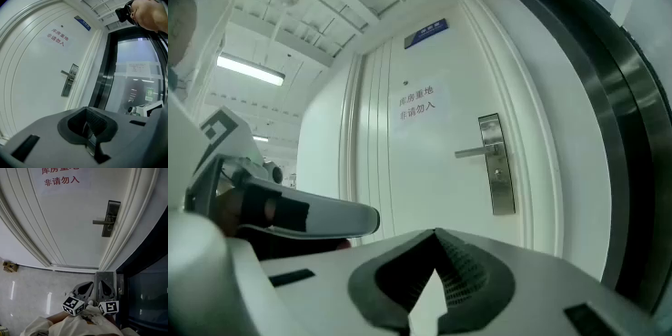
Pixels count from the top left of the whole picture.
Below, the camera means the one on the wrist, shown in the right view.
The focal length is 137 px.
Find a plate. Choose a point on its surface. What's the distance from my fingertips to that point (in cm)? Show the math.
Where the fingertips would meet: at (426, 228), depth ≈ 10.7 cm
Plate: at (497, 164), depth ≈ 41.0 cm
Ahead = object depth - fingertip depth = 41.0 - 10.7 = 30.3 cm
Right of the fingertips ≈ 19.9 cm
Down from the fingertips ≈ -5.0 cm
Distance = sqrt(ahead^2 + right^2 + down^2) = sqrt(30.3^2 + 19.9^2 + (-5.0)^2) = 36.6 cm
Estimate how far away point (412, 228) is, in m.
0.540
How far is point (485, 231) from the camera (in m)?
0.411
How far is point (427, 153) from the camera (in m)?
0.542
